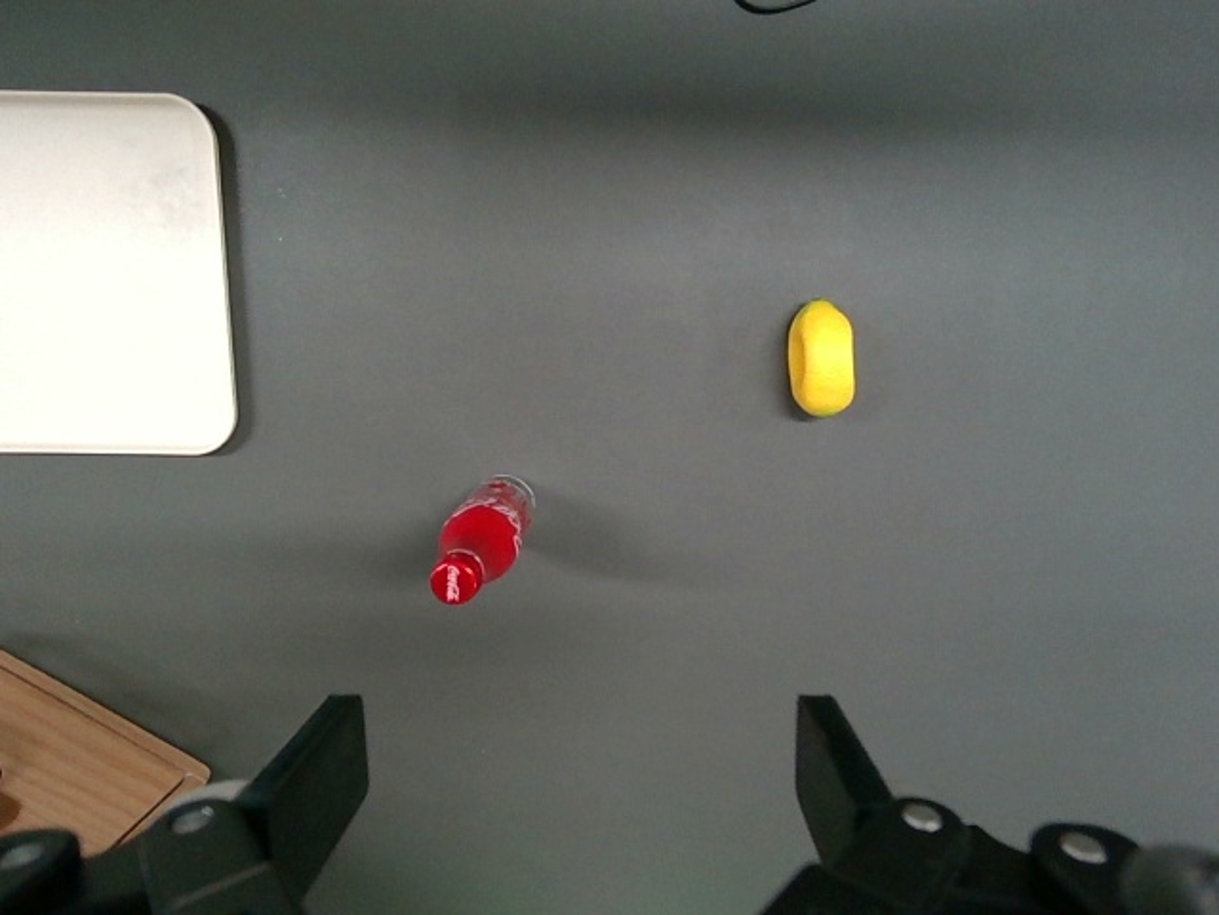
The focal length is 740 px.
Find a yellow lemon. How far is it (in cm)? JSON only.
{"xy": [819, 359], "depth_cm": 52.9}
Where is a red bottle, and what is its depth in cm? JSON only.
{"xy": [479, 544], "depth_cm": 44.7}
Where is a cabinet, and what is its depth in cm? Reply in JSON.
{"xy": [79, 765], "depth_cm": 56.1}
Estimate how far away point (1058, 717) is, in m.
0.63
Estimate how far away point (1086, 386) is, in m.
0.58
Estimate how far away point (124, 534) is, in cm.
60.1
